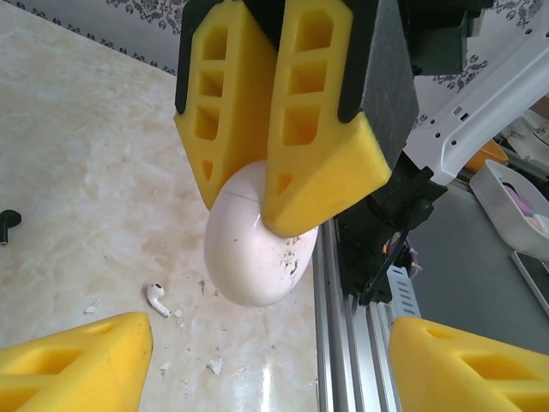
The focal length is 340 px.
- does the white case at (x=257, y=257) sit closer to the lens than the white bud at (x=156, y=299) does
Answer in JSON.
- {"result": true}
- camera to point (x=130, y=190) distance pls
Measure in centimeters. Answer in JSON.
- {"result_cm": 38.0}
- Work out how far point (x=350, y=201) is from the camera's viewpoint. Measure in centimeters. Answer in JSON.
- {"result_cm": 10.1}
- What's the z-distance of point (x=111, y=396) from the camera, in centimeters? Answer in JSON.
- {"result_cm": 6.9}
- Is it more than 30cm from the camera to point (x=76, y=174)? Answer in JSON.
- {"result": true}
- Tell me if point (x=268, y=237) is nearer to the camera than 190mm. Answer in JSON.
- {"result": true}
